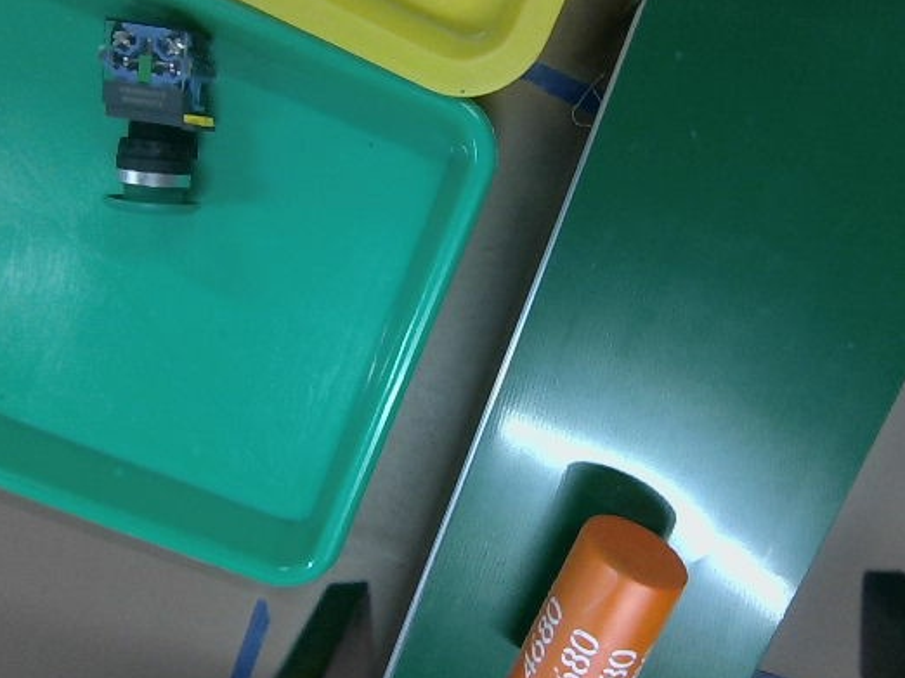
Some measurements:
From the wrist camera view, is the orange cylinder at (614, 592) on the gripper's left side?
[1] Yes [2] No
[2] No
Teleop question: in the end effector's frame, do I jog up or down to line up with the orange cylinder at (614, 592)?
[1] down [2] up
[1] down
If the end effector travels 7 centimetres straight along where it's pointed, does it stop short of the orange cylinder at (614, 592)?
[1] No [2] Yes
[2] Yes
